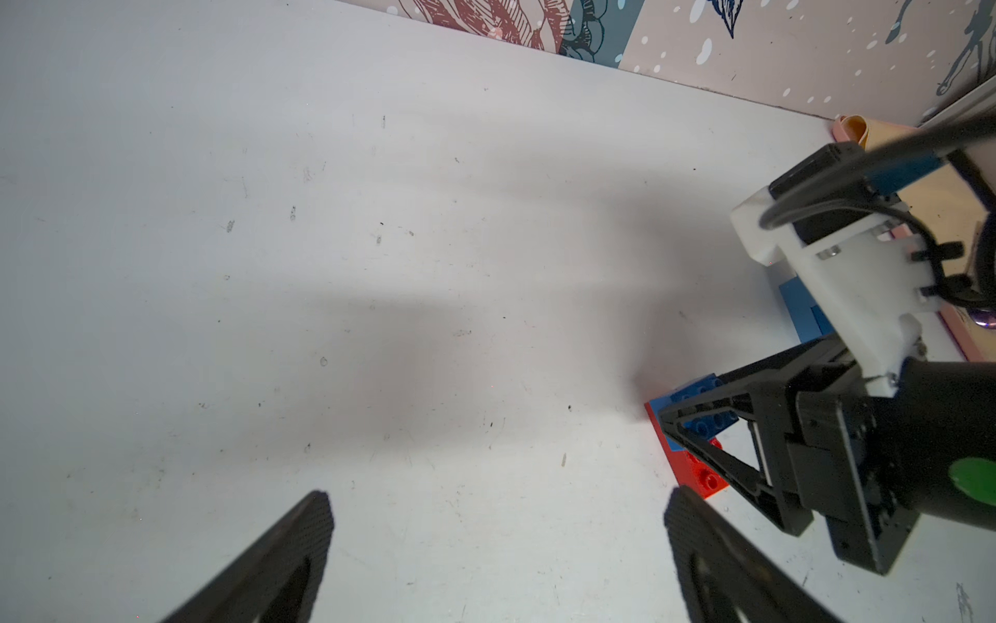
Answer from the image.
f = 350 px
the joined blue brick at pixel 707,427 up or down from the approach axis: down
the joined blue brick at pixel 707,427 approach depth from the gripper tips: 10 cm
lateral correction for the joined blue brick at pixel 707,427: right
